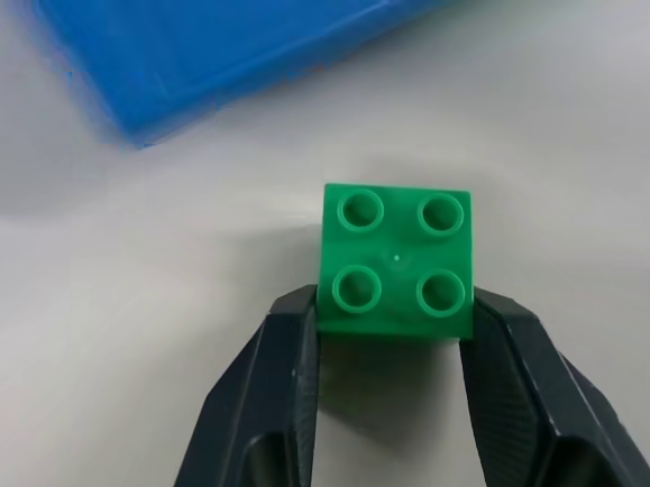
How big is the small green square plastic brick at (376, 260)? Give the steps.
Actual size ≈ 3.0 cm
Edges: (321, 257), (471, 266)
Size in the image = √((471 − 321)² + (266 − 257)²) = 150 px
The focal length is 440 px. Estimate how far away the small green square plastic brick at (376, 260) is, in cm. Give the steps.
Distance from the camera = focal length × actual size / size in the image = 440 × 3.0 / 150 = 8.8 cm
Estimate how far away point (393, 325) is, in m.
0.088
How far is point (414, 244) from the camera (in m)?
0.089
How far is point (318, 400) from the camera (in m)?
0.092
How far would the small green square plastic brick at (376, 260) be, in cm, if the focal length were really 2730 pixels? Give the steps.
Distance from the camera = focal length × actual size / size in the image = 2730 × 3.0 / 150 = 54.6 cm
